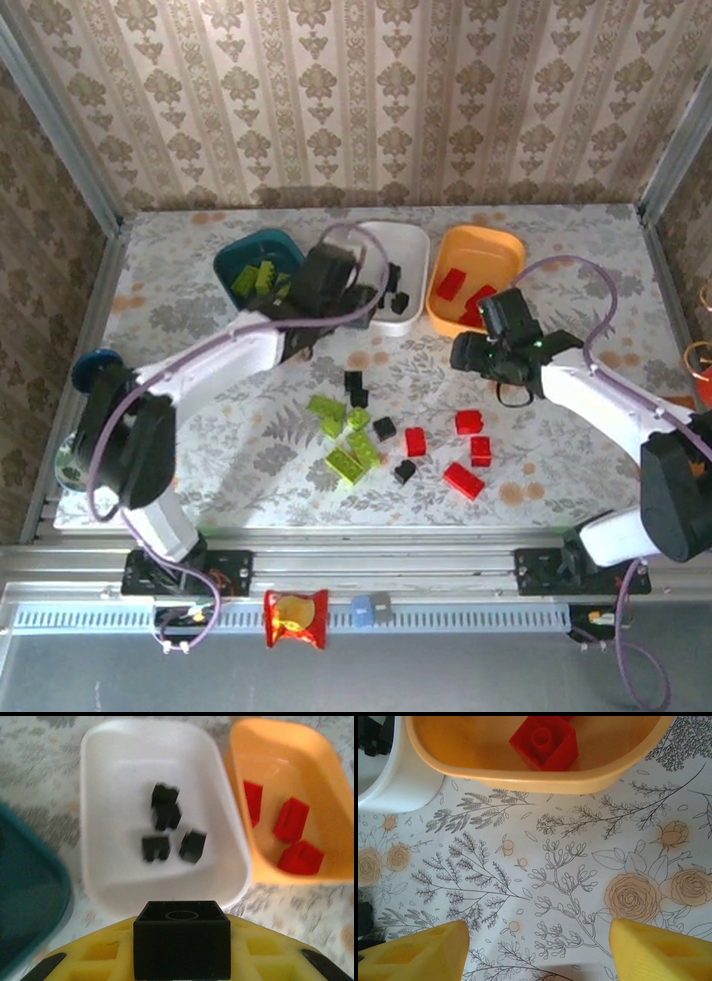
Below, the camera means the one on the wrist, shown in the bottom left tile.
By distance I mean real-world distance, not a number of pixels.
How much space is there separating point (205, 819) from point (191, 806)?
2.7 centimetres

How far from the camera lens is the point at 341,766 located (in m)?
0.302

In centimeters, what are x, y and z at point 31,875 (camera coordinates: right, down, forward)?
(-16.3, 3.0, 23.5)

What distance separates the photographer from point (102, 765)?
0.928 feet

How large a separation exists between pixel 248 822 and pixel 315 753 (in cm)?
20.7

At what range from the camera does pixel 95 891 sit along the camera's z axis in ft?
0.604

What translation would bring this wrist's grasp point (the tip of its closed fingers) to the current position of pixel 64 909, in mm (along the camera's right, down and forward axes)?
(-95, 15, 80)

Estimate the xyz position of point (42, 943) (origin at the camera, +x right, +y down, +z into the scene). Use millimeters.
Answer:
(-106, 74, 167)

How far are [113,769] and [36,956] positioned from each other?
241 millimetres

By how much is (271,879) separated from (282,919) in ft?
0.202

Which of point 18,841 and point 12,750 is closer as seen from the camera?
point 18,841

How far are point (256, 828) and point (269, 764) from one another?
0.129 m

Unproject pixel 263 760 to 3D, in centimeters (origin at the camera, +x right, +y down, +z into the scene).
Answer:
(14.4, -15.0, 36.1)

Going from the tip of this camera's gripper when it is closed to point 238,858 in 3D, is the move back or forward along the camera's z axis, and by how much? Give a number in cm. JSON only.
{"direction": "forward", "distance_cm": 13.8}

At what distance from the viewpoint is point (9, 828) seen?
0.246m

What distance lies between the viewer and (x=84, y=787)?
220mm

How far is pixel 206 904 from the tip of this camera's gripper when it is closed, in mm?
15

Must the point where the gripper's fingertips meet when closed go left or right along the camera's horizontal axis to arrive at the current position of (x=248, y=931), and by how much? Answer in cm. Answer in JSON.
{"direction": "right", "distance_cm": 2.2}

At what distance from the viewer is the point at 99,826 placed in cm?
26.0

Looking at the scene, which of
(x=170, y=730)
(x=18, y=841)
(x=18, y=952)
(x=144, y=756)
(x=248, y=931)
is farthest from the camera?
(x=144, y=756)

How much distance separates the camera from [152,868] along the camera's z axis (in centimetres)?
26.5

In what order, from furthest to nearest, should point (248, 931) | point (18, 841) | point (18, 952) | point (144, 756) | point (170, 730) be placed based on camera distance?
point (144, 756) → point (170, 730) → point (18, 841) → point (18, 952) → point (248, 931)

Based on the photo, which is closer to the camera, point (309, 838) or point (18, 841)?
point (18, 841)

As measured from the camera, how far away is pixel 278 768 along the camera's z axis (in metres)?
0.364

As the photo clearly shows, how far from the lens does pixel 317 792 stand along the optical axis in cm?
33.3

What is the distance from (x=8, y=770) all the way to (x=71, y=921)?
0.220m

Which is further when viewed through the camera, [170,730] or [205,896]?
[170,730]
